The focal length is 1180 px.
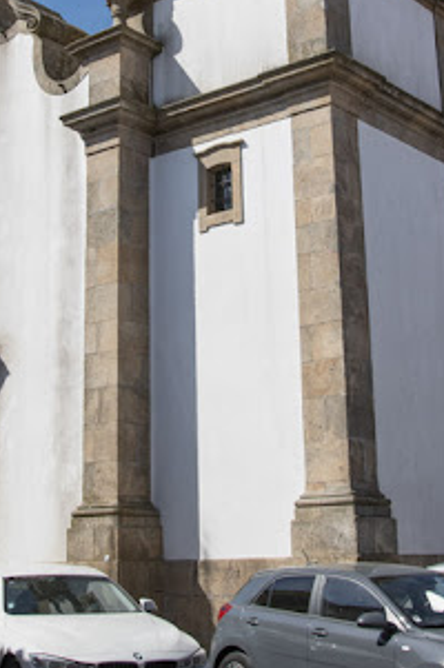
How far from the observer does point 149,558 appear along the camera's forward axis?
15.1 m

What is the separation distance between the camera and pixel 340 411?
44.6ft

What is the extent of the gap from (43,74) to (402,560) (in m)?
8.81

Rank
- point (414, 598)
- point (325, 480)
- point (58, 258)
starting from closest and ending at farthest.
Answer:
point (414, 598) < point (325, 480) < point (58, 258)

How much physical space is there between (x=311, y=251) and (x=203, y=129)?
274 cm

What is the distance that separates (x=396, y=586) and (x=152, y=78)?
935 cm

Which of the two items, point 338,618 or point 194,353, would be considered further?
point 194,353

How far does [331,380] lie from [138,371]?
3.03m

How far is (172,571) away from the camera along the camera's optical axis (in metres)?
15.2

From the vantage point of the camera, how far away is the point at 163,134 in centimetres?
1635

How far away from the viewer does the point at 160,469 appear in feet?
51.1

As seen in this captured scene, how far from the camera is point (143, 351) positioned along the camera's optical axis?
15767 mm

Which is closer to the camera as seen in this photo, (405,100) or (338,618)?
(338,618)

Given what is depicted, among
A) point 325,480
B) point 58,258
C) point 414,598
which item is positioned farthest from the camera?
point 58,258

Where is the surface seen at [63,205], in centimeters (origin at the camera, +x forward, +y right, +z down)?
(1682, -228, -184)

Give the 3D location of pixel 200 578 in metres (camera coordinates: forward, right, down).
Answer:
(14.82, -0.26, 2.95)

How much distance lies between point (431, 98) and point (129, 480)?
713 cm

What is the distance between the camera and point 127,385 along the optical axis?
50.6ft

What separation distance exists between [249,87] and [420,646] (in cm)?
839

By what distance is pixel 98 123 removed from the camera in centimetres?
1624

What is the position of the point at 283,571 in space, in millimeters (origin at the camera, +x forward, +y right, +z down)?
(10606, 528, 2048)

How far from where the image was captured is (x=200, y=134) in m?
15.8
